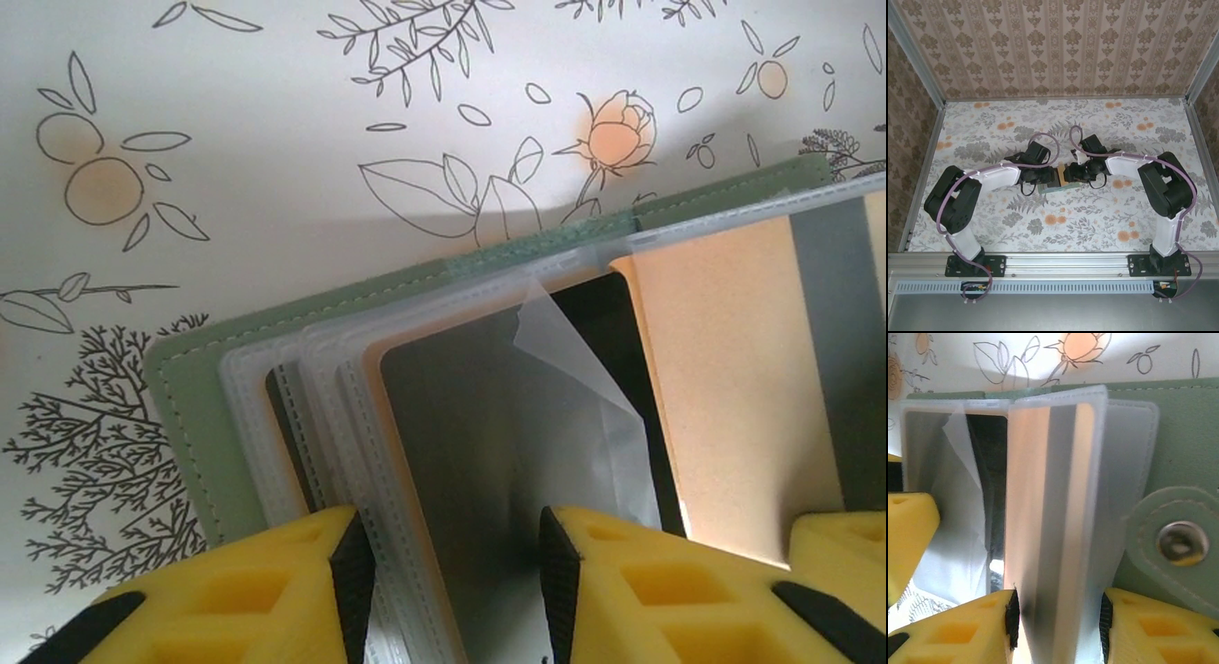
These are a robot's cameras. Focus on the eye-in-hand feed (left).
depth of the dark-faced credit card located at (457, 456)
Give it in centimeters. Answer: Around 9cm.
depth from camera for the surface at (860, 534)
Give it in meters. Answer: Close to 0.10m.
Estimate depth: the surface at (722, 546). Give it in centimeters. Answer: It's 11cm away.
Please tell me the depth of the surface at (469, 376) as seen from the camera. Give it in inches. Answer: The depth is 3in.
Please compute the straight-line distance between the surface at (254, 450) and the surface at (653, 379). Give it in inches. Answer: 3in or so.
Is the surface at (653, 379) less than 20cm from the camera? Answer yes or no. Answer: yes
